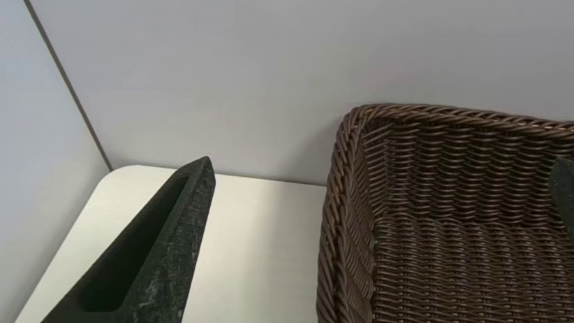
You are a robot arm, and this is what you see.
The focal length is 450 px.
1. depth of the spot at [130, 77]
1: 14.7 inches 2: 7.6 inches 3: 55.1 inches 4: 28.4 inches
1
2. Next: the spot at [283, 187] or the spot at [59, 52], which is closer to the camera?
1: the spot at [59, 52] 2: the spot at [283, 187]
1
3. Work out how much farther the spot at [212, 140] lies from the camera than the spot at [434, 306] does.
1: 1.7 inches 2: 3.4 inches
2
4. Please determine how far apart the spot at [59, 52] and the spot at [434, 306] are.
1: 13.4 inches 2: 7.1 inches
1
